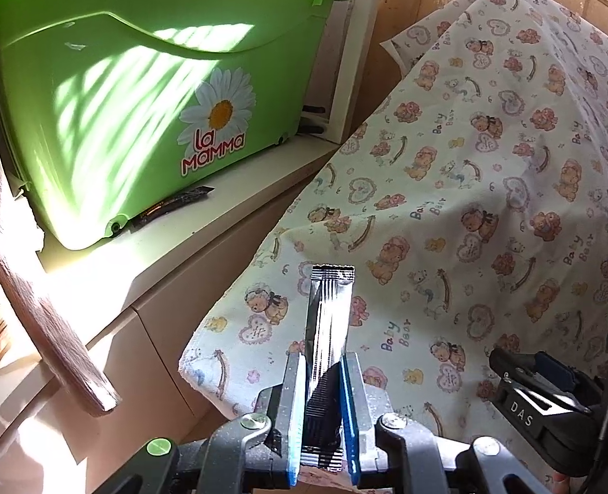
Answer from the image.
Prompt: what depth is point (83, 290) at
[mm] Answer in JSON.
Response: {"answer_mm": 217}

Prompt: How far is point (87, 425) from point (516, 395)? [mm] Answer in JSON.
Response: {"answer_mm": 393}

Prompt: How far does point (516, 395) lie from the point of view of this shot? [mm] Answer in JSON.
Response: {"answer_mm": 161}

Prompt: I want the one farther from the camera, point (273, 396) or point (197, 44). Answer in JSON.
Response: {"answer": "point (197, 44)"}

